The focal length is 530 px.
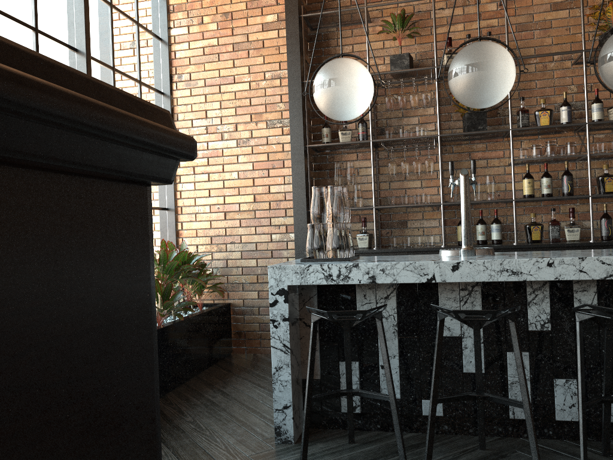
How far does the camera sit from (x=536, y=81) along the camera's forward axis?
4595mm

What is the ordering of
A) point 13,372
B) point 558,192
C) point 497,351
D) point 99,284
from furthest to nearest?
point 558,192, point 497,351, point 99,284, point 13,372

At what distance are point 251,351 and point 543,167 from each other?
302 cm

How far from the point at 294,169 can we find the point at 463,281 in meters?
2.46

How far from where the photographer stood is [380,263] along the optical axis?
8.41 ft

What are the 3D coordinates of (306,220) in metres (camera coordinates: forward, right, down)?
(4.63, 0.00, -0.09)

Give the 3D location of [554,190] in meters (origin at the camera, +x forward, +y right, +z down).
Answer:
(4.55, 2.12, -0.34)

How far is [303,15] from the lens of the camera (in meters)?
4.68

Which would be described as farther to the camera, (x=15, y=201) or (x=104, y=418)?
(x=104, y=418)

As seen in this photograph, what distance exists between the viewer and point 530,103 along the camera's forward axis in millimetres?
4589

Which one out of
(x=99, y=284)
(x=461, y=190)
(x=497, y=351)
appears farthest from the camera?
(x=461, y=190)

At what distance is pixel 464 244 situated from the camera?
280 centimetres

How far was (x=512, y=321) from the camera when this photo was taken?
7.46ft

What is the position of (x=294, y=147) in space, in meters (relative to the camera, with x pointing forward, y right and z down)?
(4.65, -0.10, -0.73)

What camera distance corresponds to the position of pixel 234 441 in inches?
108

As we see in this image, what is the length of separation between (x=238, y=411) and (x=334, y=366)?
772 millimetres

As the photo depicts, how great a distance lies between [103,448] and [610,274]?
247cm

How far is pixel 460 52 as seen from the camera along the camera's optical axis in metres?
2.73

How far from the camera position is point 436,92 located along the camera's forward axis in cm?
443

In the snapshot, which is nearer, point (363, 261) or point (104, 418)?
point (104, 418)

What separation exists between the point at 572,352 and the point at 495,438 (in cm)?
57

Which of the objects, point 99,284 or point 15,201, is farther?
point 99,284

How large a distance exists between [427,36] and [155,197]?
284cm
